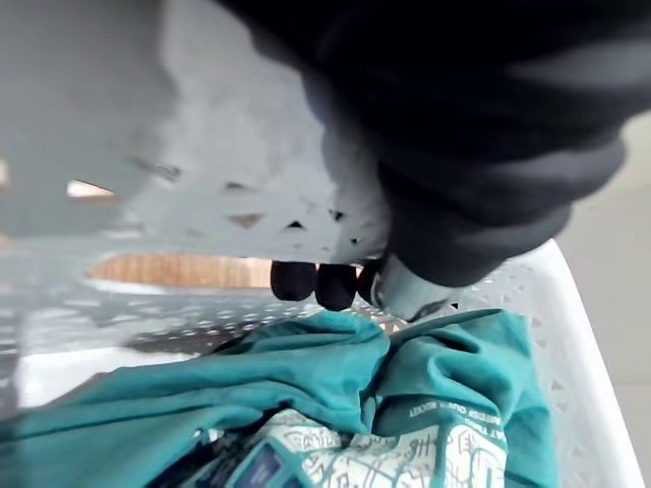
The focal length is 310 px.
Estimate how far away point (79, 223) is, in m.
0.06
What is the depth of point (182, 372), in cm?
13.2
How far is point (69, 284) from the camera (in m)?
0.09
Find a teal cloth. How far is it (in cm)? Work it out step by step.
Position in the image: (305, 395)
Edges: (68, 398), (544, 398)
Span in pixels = 544 − 68 = 476 px
Actual span ≈ 20.9 cm
Depth = focal length × actual span ÷ span in pixels = 310 × 20.9 ÷ 476 = 13.6 cm
